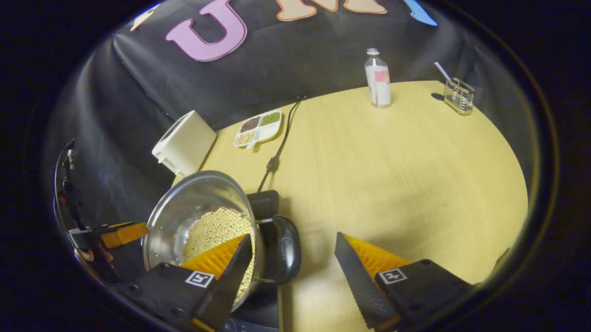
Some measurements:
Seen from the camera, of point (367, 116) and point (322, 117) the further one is point (322, 117).
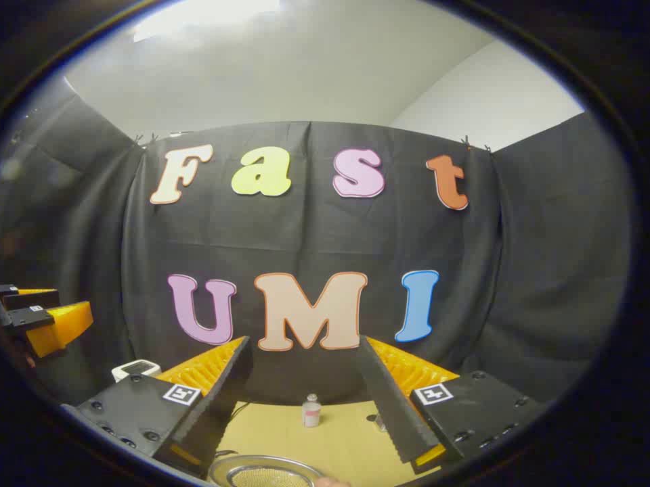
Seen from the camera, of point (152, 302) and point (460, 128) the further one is point (460, 128).
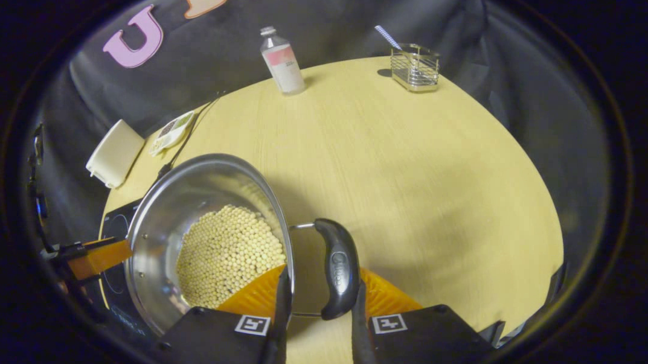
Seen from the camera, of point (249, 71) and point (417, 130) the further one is point (249, 71).
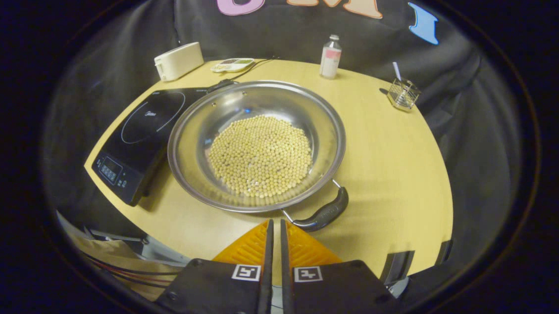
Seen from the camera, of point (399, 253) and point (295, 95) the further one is point (295, 95).
